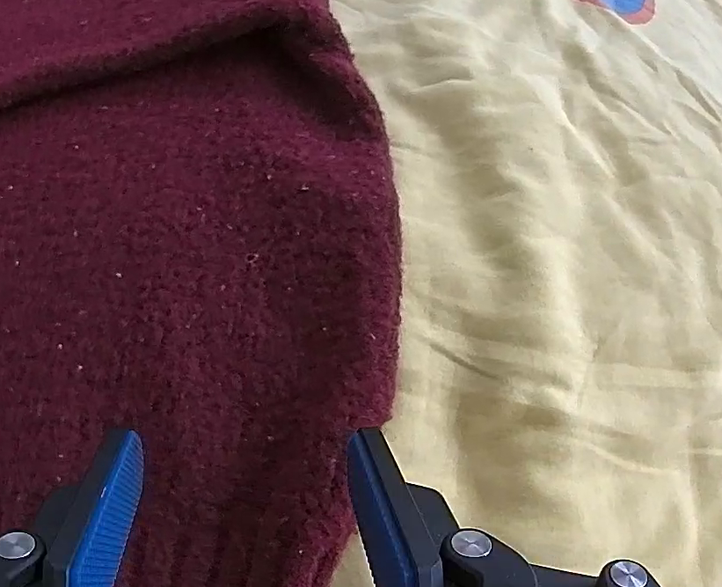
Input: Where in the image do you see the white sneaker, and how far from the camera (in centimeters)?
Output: I can't answer that: there isn't a white sneaker in the photo.
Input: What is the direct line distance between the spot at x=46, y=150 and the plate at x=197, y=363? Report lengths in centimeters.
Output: I don't see the plate anywhere in the frame.
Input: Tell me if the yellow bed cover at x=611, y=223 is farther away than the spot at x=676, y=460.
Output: yes
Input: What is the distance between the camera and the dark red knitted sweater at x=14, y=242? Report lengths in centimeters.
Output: around 18 cm
